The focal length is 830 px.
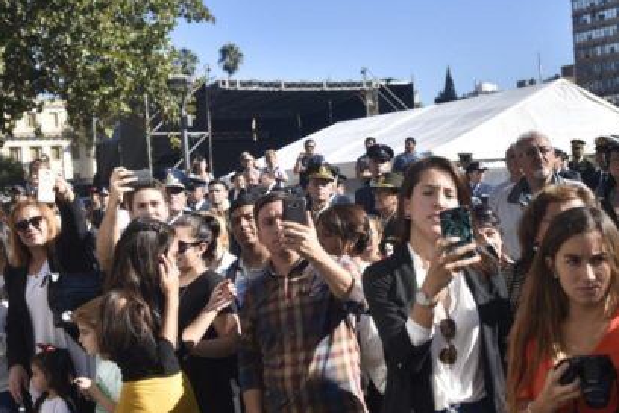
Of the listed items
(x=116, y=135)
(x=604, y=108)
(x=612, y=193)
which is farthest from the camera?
(x=116, y=135)

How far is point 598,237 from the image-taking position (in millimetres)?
2436

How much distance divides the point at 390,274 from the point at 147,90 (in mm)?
18660

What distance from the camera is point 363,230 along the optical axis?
14.0 feet

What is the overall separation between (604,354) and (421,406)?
0.76 m

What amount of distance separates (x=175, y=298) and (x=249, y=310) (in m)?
0.34

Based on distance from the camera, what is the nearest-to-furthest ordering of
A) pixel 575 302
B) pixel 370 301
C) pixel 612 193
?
pixel 575 302
pixel 370 301
pixel 612 193

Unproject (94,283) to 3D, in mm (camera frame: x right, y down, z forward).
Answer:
(-1236, 441, 4720)

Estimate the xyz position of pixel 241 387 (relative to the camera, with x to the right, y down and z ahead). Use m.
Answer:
(-0.30, 0.80, 3.66)

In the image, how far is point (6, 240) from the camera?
5.27 meters

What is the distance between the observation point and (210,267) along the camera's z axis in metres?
4.57

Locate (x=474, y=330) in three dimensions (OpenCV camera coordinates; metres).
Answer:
(0.58, 0.44, 2.96)

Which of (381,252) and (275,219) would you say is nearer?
(275,219)

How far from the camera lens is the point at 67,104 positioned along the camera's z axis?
19.2 m

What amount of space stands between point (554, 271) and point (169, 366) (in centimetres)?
174

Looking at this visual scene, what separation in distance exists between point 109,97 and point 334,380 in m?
17.2

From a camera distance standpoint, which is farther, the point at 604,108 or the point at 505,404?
the point at 604,108

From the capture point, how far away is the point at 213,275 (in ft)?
13.3

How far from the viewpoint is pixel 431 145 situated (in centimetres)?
1493

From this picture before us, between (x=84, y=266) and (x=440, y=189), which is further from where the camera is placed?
(x=84, y=266)

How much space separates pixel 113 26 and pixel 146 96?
2730mm

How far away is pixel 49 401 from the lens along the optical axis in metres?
4.70

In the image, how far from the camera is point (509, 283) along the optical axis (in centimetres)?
355
